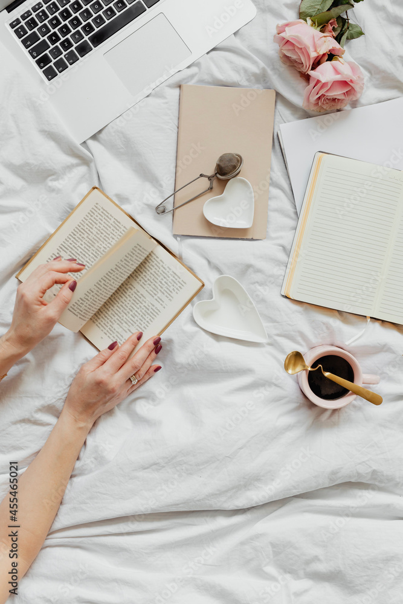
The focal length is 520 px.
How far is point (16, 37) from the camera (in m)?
0.68
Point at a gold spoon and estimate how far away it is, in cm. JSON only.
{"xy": [301, 365], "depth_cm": 67.7}
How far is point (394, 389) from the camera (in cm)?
71.5
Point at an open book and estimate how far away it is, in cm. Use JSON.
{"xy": [116, 273], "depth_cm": 67.9}
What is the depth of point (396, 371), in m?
0.72
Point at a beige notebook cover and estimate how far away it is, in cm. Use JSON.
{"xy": [216, 138], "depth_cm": 71.0}
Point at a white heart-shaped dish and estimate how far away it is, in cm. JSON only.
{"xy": [230, 312], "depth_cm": 72.6}
